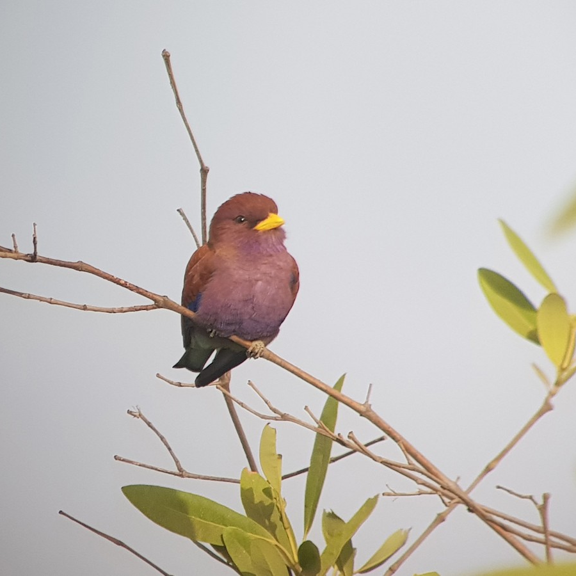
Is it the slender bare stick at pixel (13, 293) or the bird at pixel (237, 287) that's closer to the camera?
the slender bare stick
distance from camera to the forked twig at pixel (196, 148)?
1.19 m
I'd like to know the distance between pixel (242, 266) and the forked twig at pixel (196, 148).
0.16 m
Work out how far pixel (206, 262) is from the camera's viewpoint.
1.27 m
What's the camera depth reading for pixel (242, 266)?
1.27 m
